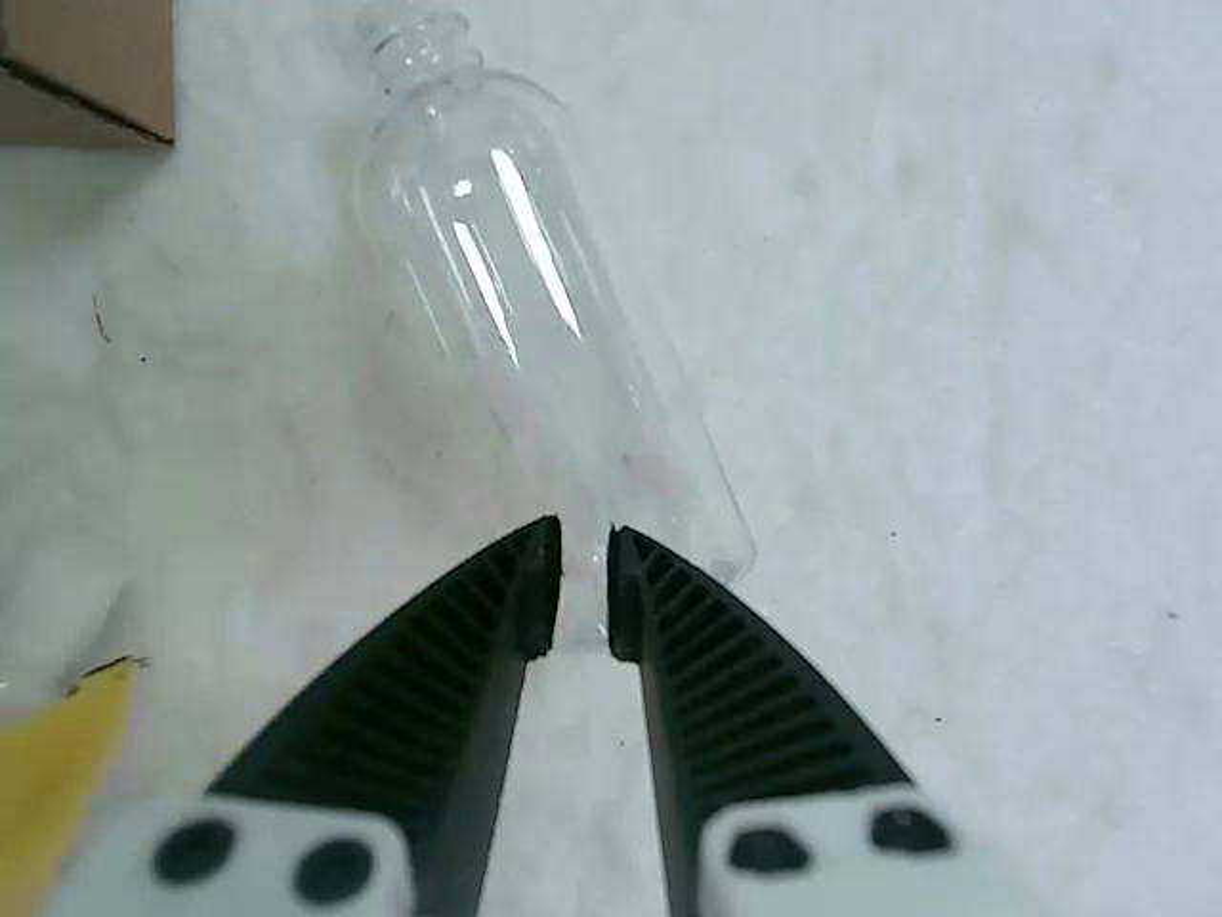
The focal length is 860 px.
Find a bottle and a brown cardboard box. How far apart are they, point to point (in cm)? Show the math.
Bottle: at (516, 277), depth: about 17.9 cm
Brown cardboard box: at (86, 65), depth: about 14.3 cm
Gap in the image plane: about 7.3 cm
Depth gap = 17.9 - 14.3 = 3.6 cm
Distance = sqrt(gap in the image plane^2 + depth gap^2) = sqrt(7.3^2 + 3.6^2) = 8.1 cm
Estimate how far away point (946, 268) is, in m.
0.18
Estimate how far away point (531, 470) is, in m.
0.18
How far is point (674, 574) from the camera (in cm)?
12.7
